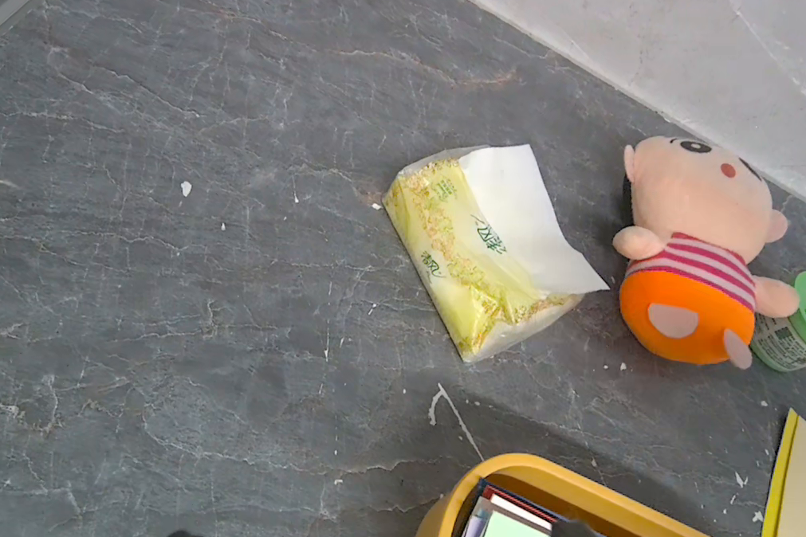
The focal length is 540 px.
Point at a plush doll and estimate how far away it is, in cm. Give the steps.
Position in the image: (706, 219)
Opposite edges: (698, 364), (716, 148)
Apparent span = sqrt((716 - 698)^2 + (364 - 148)^2) = 217 px
Actual span: about 15.3 cm
Distance from the camera = focal length * actual span / apparent span = 540 * 15.3 / 217 = 38.1 cm
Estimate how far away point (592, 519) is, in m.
0.28
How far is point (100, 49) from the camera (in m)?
0.37
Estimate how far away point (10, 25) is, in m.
0.35
